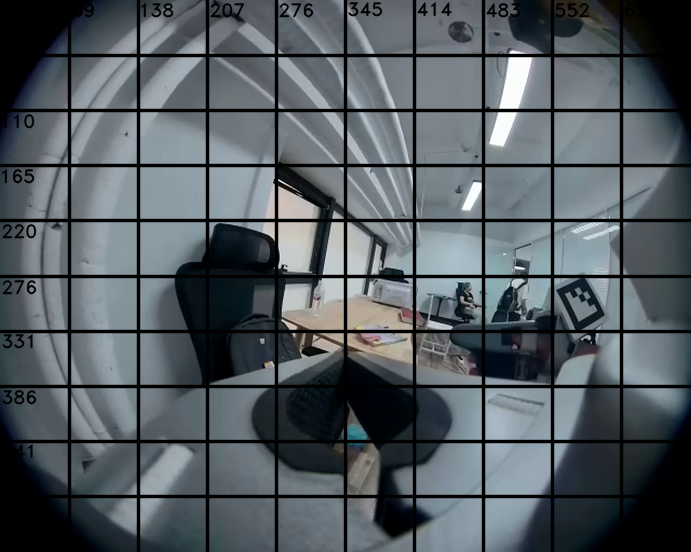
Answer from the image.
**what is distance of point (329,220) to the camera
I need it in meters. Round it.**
1.7 m.

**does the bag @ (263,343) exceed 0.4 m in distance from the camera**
Yes.

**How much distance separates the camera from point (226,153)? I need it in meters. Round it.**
0.5 m.

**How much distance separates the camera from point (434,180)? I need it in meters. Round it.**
3.1 m.

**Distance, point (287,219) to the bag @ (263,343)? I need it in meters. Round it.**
1.1 m.

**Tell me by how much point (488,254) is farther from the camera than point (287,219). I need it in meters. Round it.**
2.3 m.

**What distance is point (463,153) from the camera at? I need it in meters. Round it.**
2.1 m.

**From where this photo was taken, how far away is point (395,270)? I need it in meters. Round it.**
2.6 m.

